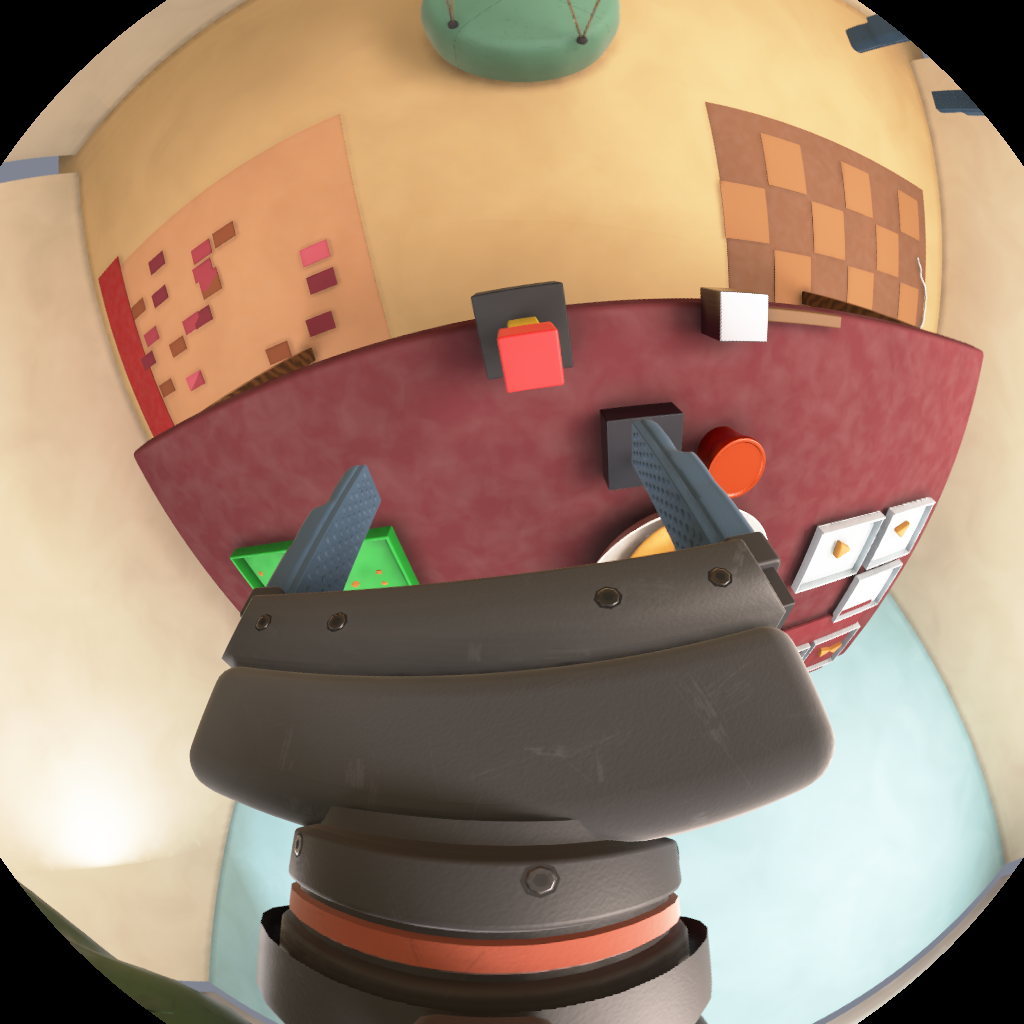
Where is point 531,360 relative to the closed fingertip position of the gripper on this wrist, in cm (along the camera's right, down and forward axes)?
(1.9, -8.0, 8.1)

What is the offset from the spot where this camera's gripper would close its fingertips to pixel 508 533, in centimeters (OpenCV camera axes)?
(0.0, 5.4, 41.8)

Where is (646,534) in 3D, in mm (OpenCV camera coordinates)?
(212, 35, 561)

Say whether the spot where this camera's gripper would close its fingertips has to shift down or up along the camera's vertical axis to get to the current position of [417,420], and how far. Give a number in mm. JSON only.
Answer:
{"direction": "up", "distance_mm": 96}

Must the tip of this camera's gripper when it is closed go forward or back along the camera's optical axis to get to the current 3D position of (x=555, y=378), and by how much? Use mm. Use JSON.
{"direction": "forward", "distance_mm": 89}

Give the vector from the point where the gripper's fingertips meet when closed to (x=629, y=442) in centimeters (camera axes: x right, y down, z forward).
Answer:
(14.9, -6.4, 28.2)

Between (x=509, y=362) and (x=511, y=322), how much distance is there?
0.361ft

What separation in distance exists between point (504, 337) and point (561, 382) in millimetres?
49

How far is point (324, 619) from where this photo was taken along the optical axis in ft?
0.21

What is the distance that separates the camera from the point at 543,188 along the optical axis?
2.512 ft

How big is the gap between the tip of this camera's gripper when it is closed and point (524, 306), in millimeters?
247

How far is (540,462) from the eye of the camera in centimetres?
49.5

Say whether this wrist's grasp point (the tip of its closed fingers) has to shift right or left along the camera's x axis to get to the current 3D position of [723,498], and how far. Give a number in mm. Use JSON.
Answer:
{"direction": "right", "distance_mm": 65}

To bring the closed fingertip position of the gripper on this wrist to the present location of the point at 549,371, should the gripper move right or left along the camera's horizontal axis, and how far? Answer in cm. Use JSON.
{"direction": "right", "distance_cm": 3.1}

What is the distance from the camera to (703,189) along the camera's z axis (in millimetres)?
720

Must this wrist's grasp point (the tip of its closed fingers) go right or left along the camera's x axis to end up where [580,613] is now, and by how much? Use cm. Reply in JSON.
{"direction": "right", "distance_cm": 1.7}

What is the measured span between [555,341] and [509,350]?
31 mm

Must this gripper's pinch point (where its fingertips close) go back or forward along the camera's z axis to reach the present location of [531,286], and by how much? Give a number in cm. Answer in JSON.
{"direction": "forward", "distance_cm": 15.9}

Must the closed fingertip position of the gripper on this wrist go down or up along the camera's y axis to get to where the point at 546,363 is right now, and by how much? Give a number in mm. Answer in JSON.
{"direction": "up", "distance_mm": 78}

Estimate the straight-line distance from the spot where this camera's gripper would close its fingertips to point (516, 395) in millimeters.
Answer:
312
